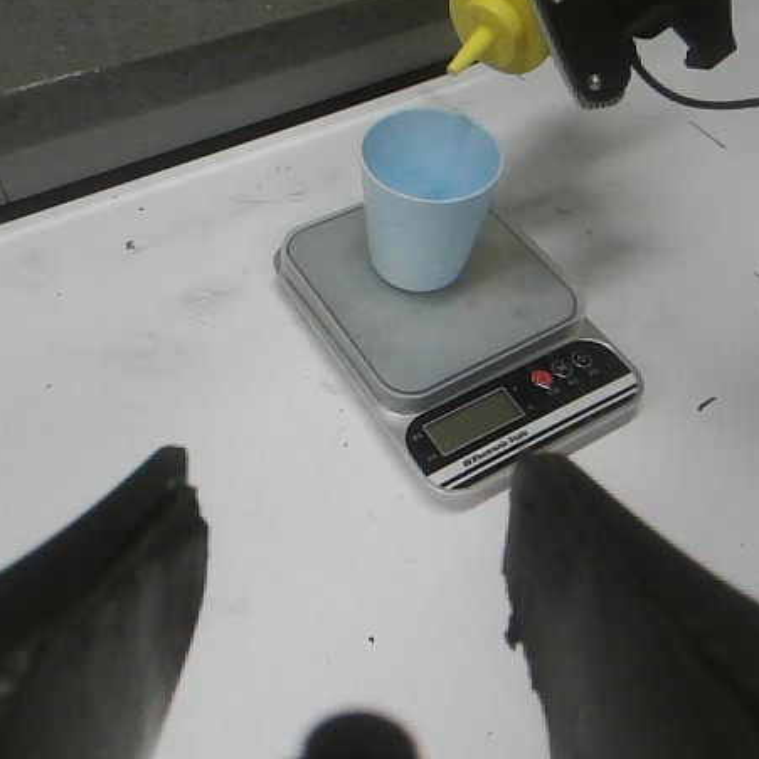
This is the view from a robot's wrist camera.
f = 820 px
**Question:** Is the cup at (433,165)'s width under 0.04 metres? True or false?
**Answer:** false

